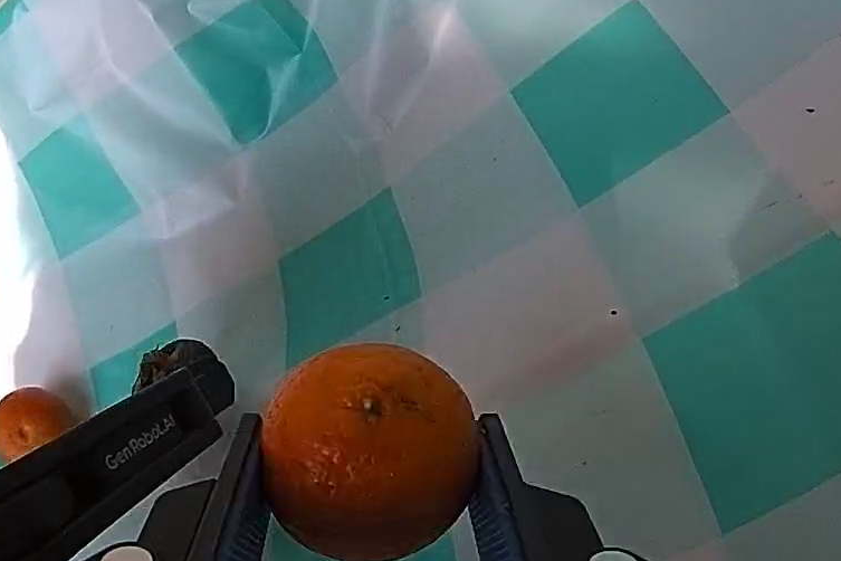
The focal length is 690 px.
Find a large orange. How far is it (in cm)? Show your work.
Pixel: (366, 440)
Edge pixels: (263, 461), (476, 444)
Apparent size = sqrt((476 - 263)^2 + (461 - 444)^2) = 214 px
Physical size: about 3.4 cm
Depth = focal length * physical size / apparent size = 690 * 3.4 / 214 = 11.0 cm
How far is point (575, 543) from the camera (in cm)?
8.4
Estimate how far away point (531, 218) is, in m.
0.21
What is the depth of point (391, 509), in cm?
10.0
